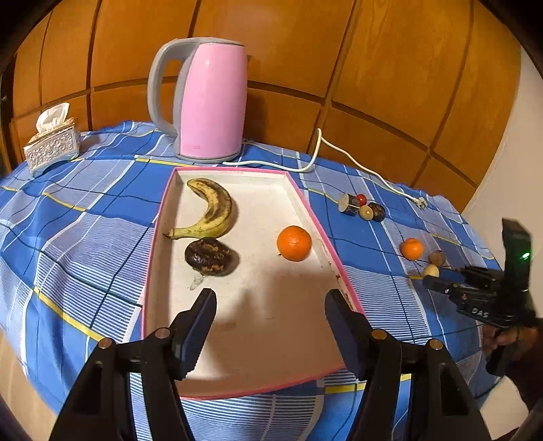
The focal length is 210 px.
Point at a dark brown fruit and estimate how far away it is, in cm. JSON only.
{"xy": [206, 254], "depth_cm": 18.5}
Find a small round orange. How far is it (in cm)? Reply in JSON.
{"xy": [293, 241], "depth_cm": 22.0}
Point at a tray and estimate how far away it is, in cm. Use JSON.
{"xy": [270, 339], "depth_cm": 17.0}
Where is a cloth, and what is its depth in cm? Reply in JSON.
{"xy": [100, 203], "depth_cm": 24.5}
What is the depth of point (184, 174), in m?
0.298
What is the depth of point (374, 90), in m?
0.398
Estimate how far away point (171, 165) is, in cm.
34.3
